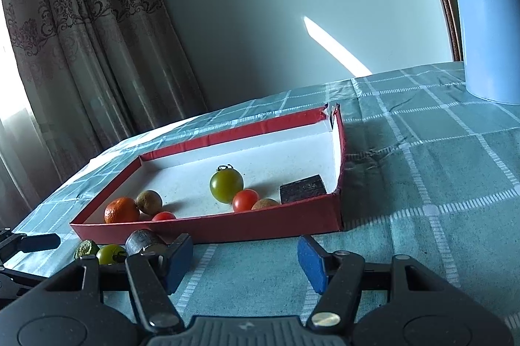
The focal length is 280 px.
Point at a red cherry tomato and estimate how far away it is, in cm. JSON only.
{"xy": [245, 198], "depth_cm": 24.1}
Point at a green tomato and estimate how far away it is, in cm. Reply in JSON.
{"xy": [226, 181], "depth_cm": 27.2}
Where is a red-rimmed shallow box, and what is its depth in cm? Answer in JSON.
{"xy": [276, 152], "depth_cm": 34.7}
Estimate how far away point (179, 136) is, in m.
0.58
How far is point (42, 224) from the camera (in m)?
0.43
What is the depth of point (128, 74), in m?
1.06
